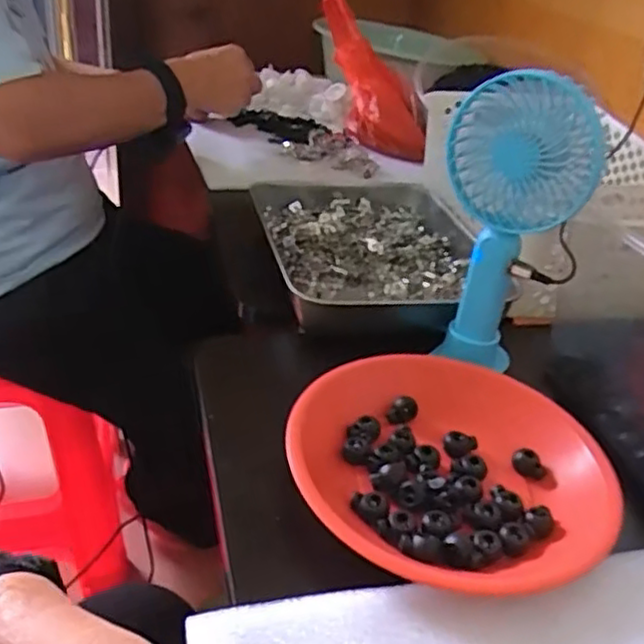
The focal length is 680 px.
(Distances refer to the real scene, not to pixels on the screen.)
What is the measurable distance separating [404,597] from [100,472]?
33.32 inches

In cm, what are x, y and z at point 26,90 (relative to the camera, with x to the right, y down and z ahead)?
(-27.6, -21.6, 63.4)

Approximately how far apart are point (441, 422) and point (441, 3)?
1.076 m

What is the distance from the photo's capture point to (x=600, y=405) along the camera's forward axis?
474mm

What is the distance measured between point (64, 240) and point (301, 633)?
2.147 ft

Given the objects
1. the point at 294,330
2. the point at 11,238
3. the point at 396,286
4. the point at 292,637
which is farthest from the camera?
the point at 11,238

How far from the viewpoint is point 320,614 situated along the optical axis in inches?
12.73

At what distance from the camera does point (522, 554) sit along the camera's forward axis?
37.2cm

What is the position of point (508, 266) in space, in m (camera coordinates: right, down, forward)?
(0.131, -0.039, 0.477)

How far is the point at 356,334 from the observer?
53.6cm

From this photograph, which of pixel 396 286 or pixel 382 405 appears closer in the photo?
pixel 382 405

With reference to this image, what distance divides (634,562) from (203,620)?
238 mm

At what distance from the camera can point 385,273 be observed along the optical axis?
63.6 centimetres

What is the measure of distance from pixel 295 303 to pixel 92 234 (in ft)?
1.547

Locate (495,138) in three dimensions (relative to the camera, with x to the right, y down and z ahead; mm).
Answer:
(116, -122, 456)

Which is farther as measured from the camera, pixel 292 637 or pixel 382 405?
pixel 382 405

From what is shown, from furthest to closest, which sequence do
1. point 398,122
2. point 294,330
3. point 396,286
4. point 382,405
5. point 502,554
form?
point 398,122 → point 396,286 → point 294,330 → point 382,405 → point 502,554

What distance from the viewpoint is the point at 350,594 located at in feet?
1.093

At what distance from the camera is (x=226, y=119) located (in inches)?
37.25

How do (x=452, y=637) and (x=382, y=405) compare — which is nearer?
(x=452, y=637)

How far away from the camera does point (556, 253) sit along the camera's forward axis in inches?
21.74

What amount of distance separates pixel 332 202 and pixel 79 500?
695 mm

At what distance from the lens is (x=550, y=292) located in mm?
585
